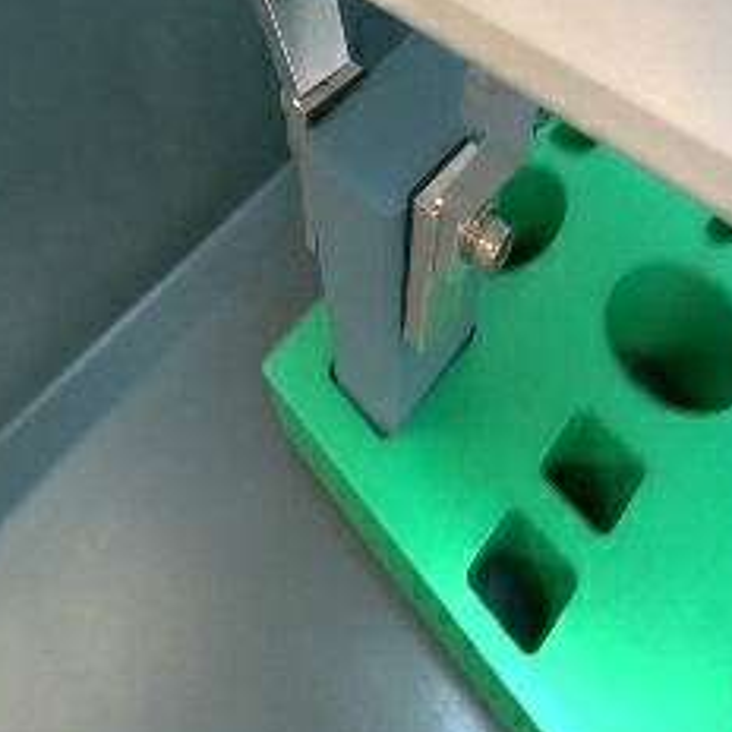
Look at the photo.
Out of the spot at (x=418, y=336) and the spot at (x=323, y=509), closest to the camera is the spot at (x=418, y=336).
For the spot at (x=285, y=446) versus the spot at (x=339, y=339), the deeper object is the spot at (x=285, y=446).
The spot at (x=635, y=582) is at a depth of 15.5 cm.
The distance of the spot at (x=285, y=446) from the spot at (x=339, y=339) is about 8.3 cm.
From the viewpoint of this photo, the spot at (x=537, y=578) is 18.5 cm away.
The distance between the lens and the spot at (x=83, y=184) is 23.3 cm.
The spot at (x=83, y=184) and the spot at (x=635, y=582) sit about 26.2 cm from each other.
